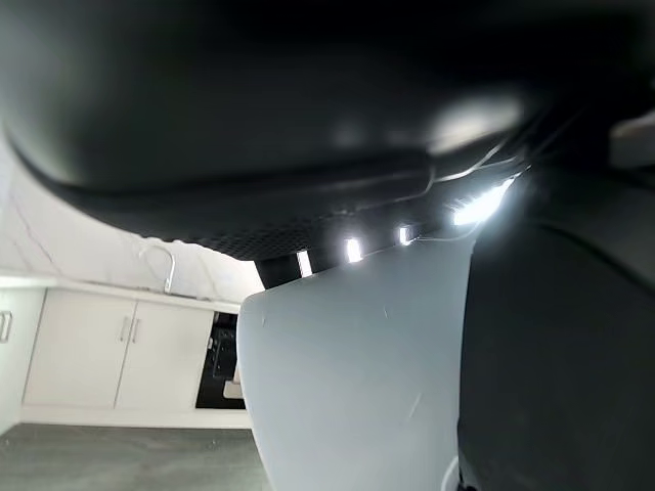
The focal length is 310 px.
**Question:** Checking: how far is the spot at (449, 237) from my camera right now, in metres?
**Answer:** 0.084 metres

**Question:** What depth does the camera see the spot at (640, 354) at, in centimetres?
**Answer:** 5.2 centimetres

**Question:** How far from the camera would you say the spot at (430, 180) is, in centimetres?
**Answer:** 6.6 centimetres

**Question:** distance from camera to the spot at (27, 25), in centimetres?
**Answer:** 3.6 centimetres

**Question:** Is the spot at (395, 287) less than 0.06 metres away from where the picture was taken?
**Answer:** No

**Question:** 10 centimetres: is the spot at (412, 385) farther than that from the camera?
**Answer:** No

